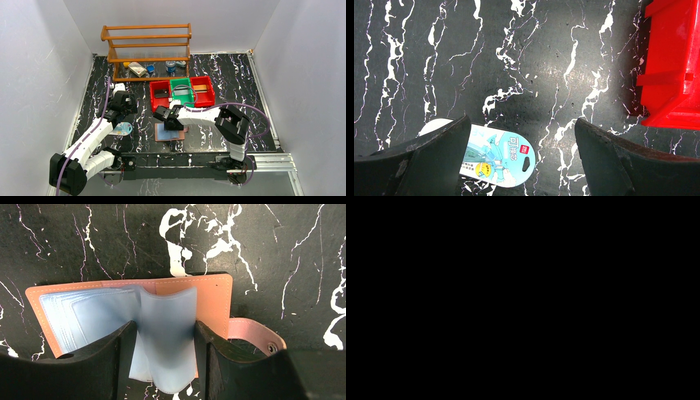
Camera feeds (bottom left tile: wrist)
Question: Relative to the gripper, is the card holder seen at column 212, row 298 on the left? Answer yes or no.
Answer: no

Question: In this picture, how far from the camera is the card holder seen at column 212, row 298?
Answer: 14.1 centimetres

